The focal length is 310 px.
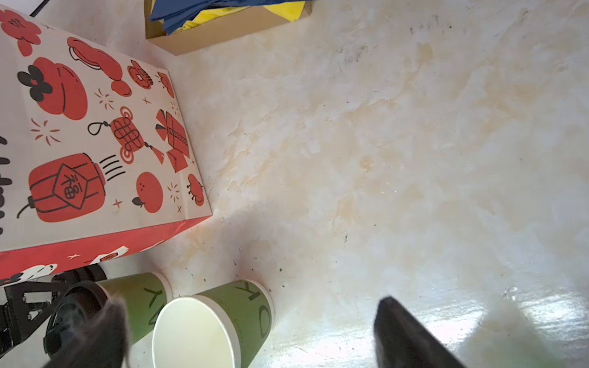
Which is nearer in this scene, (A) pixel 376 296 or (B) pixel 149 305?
(A) pixel 376 296

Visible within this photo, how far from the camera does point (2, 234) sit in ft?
0.560

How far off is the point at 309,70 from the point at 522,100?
0.191m

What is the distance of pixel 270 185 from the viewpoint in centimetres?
36.6

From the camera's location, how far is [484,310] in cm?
30.2

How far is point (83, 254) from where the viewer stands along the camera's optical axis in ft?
0.818

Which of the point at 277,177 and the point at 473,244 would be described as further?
the point at 277,177

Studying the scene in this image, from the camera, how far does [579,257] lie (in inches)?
11.04

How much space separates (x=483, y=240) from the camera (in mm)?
300

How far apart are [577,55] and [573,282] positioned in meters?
0.164

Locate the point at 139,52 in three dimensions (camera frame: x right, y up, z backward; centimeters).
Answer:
(-24.2, 19.2, -43.9)

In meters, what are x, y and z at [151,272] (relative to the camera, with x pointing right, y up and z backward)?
(-0.202, -0.114, -0.431)

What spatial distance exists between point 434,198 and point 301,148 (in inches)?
5.31

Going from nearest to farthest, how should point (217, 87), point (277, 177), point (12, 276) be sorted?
point (12, 276) → point (277, 177) → point (217, 87)

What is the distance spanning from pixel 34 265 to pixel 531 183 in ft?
1.285

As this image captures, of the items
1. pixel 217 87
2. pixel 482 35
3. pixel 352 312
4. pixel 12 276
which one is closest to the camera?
pixel 12 276

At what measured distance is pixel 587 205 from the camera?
277 millimetres

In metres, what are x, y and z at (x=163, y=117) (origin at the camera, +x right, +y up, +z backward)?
(-0.157, 0.075, -0.348)

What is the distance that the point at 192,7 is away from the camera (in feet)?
1.073

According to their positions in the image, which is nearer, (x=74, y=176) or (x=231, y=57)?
(x=74, y=176)

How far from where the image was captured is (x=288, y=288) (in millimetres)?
362

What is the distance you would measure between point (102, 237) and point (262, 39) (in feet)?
0.884

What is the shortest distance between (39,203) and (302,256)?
0.815 feet
